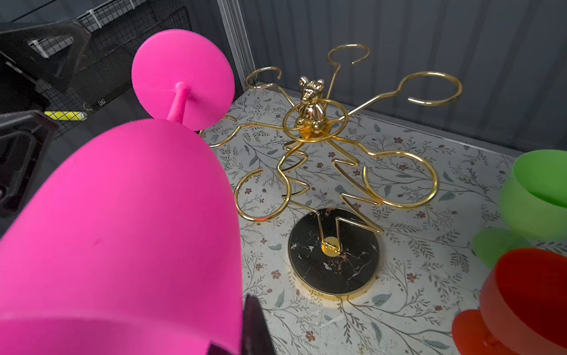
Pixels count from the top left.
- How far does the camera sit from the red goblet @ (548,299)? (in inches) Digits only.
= 13.0
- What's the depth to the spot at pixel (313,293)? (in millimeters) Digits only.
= 467
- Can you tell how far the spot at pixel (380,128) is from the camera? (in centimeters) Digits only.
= 67.5
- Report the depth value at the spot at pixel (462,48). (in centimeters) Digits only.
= 53.0
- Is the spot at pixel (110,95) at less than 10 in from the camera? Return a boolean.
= false
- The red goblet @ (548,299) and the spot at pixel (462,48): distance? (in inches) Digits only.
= 15.6
